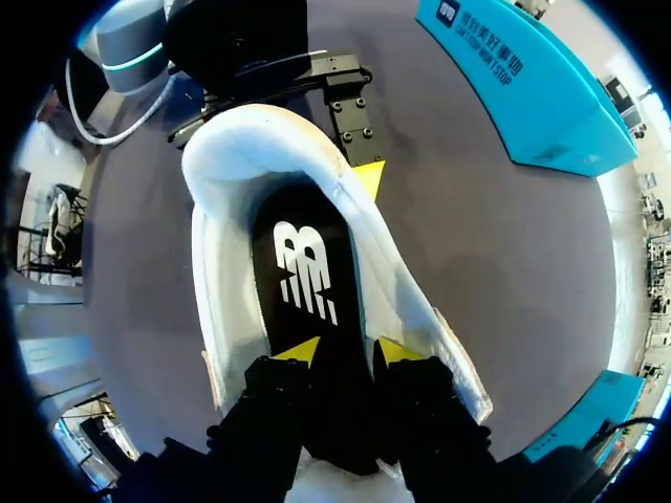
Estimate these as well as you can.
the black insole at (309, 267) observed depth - 10.9 centimeters
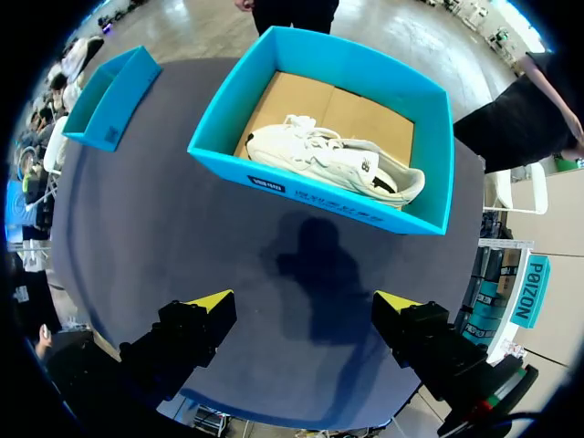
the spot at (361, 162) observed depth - 25.3 centimeters
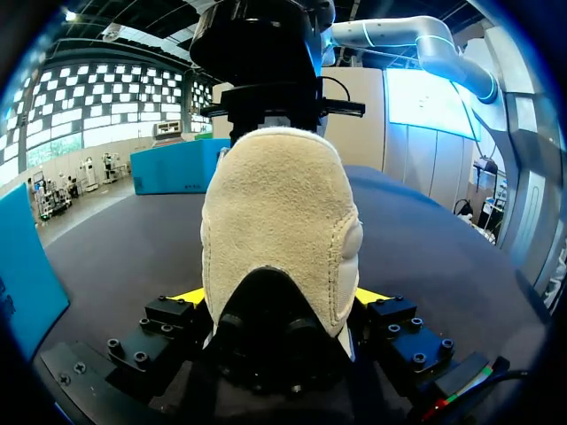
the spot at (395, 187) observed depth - 53.7 centimeters
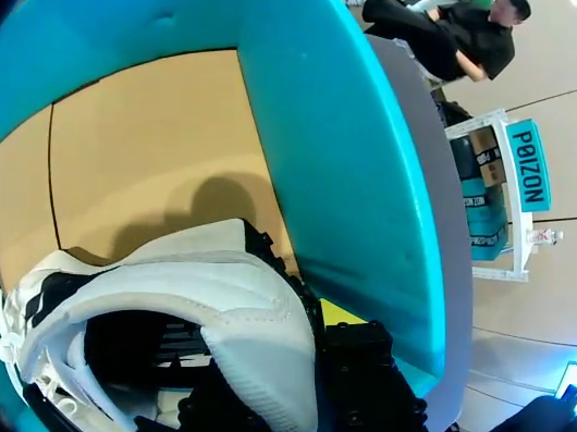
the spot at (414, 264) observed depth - 7.8 centimeters
